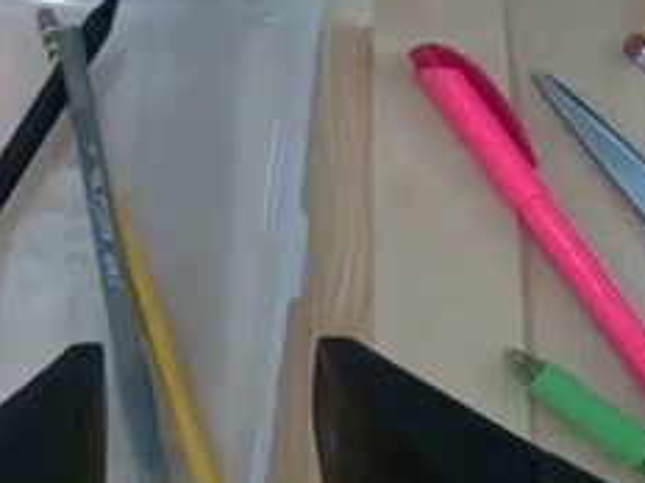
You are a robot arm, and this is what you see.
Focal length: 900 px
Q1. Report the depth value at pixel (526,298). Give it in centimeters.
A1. About 28.8 centimeters.

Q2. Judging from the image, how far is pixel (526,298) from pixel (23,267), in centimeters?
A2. Roughly 15.6 centimeters.

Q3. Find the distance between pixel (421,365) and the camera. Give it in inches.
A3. It's roughly 11.0 inches from the lens.

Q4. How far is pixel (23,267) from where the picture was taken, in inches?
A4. Roughly 11.0 inches.

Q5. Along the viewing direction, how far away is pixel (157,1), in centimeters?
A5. About 31.1 centimeters.

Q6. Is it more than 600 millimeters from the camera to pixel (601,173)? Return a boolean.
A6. False

